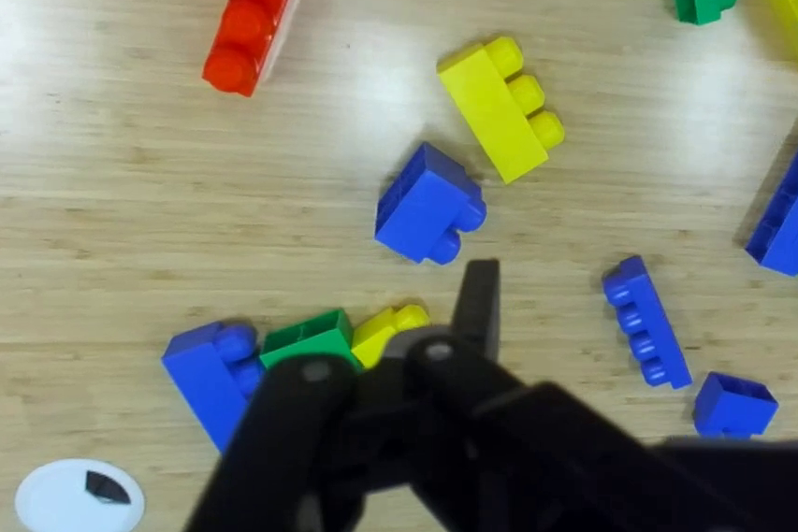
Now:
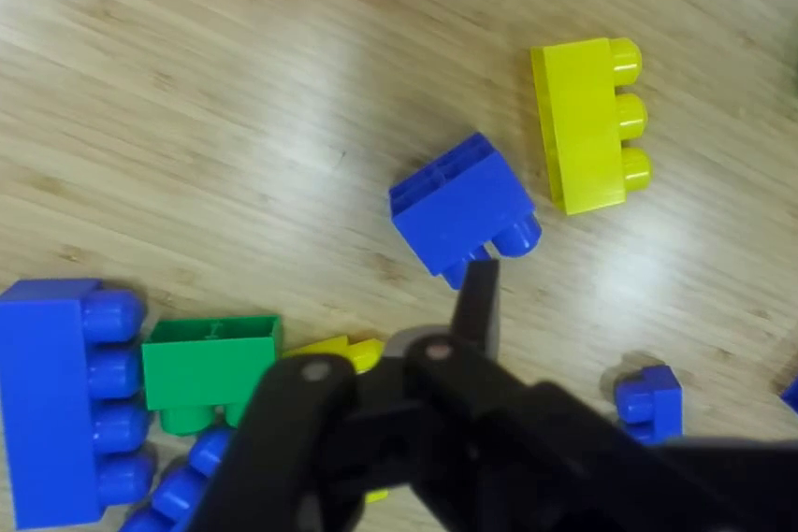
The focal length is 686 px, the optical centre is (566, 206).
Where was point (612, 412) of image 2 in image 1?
[608, 300]
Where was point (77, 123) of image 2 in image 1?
[161, 232]
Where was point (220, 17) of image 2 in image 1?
[214, 132]
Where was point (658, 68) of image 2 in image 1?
[543, 43]
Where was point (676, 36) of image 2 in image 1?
[548, 12]
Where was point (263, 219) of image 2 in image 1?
[302, 251]
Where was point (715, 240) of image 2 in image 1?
[642, 153]
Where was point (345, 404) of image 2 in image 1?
on the gripper
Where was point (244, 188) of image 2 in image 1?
[281, 236]
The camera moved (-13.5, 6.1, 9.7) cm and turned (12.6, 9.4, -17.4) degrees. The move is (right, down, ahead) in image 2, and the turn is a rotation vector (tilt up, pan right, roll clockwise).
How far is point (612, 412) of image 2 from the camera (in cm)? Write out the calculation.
Match in image 1: (608, 300)
Lens distortion: small
Without the rotation = (608, 300) rotated by (-12.6, -9.4, 17.4) degrees = (440, 452)
Shift in x = 440 - 612 = -172 px
Pixels from centre = 440 - 566 = -126 px
Depth = (focal length × move right - pixels from centre × move ahead) / shift = (686 × (-13.5) - (-126) × 9.7) / (-172) = (-9261 - (-1222.2)) / (-172) = -8038.8 / (-172) = 46.7 cm
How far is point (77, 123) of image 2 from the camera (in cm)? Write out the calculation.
Match in image 1: (161, 232)
Lens distortion: small
Without the rotation = (161, 232) rotated by (-12.6, -9.4, 17.4) degrees = (-26, 237)
Shift in y = 237 - 123 = 114 px
Pixels from centre = 237 - 206 = 31 px
Depth = (focal length × move down - pixels from centre × move ahead) / shift = (686 × 6.1 - 31 × 9.7) / 114 = (4184.6 - 300.7) / 114 = 3883.9 / 114 = 34.1 cm
